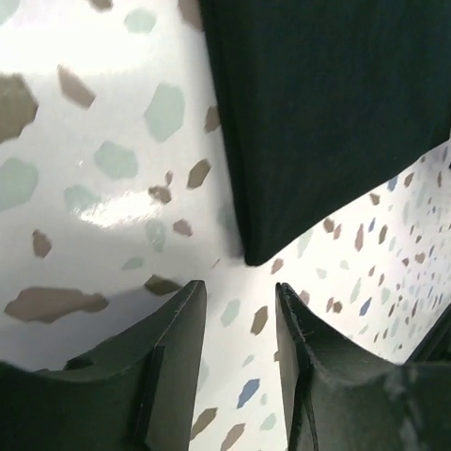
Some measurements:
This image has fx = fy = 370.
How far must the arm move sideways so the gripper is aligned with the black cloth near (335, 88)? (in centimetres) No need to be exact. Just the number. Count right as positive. +5
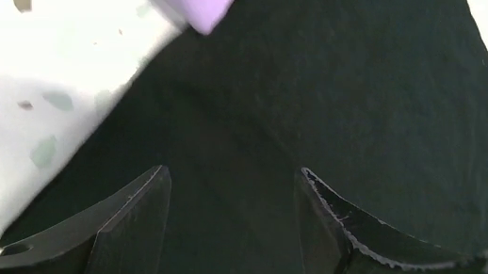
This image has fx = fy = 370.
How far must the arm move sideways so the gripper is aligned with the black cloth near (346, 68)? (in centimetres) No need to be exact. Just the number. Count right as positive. +8
